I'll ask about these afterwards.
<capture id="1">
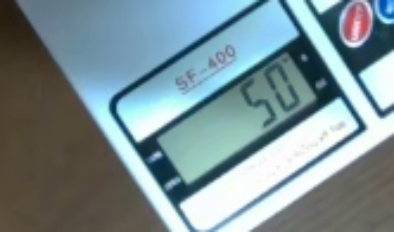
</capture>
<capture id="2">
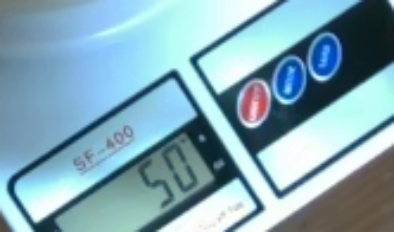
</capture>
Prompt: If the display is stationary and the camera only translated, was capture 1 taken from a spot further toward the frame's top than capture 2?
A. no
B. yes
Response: A

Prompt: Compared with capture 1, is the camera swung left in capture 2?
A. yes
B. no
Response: B

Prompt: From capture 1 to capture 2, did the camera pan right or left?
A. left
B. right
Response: B

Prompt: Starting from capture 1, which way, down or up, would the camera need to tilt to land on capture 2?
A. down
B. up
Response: B

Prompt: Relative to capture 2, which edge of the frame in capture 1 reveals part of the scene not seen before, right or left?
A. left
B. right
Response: A

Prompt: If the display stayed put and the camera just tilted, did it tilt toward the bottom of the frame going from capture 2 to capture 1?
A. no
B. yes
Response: B

